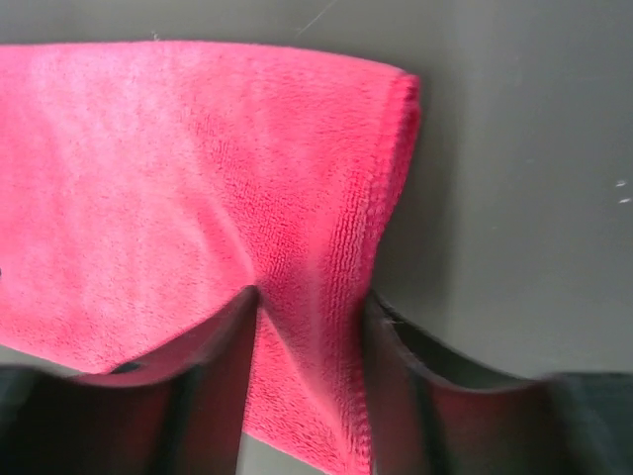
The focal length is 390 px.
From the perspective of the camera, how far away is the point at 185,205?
15.2 centimetres

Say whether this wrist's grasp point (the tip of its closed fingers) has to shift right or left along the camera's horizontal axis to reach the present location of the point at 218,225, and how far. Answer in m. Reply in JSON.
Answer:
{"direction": "left", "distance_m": 0.033}

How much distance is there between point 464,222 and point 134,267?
0.137m

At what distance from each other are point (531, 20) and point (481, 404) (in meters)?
0.121

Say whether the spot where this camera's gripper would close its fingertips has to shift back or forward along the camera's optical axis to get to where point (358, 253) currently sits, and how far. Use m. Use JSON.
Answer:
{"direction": "back", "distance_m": 0.028}

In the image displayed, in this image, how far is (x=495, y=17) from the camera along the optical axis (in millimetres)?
119

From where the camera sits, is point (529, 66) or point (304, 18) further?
point (304, 18)

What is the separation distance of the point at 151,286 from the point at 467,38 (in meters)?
0.153

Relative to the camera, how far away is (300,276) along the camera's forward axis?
129 millimetres

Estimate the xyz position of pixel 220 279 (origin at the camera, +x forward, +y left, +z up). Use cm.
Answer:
(15.1, 3.8, -1.5)

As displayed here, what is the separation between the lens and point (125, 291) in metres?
0.173

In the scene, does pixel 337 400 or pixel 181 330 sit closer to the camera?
pixel 337 400

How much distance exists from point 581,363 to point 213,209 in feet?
0.458

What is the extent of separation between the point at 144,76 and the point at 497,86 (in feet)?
0.410

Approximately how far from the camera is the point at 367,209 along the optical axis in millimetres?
119

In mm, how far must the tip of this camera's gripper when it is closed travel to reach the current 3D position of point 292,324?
19

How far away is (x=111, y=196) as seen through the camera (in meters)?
0.166

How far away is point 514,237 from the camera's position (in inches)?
5.08

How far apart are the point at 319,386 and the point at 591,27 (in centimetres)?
13.8

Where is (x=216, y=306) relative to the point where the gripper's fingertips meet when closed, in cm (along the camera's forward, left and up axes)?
(0.5, 3.6, -0.6)

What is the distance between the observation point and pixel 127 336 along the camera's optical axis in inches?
6.96

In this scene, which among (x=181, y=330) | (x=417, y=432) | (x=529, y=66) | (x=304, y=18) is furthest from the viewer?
(x=181, y=330)

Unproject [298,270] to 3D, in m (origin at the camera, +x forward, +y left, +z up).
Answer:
(0.129, 0.006, -0.010)

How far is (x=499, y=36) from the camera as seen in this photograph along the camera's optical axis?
12.0 cm

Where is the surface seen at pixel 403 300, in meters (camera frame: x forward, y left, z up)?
(0.146, -0.033, -0.022)

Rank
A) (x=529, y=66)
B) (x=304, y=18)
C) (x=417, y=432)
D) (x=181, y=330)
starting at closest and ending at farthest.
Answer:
(x=417, y=432) → (x=529, y=66) → (x=304, y=18) → (x=181, y=330)

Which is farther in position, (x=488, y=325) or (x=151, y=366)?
(x=488, y=325)
